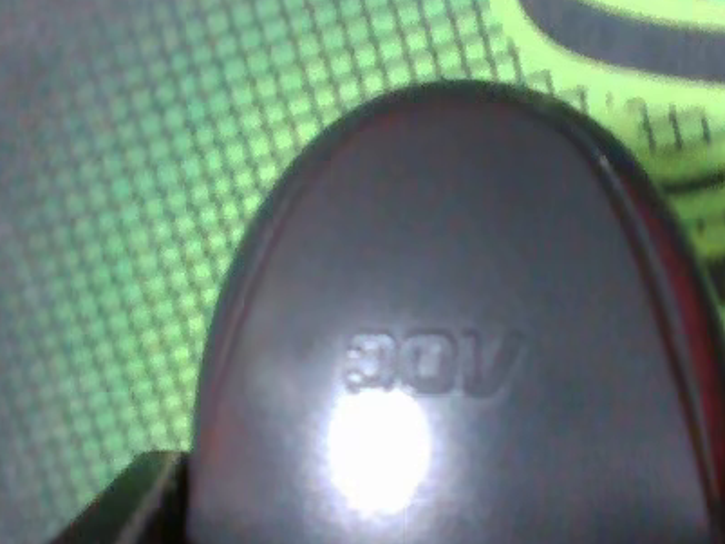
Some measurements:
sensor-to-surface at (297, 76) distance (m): 0.156
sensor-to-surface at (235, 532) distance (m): 0.111
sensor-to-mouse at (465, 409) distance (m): 0.106
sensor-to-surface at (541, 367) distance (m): 0.105
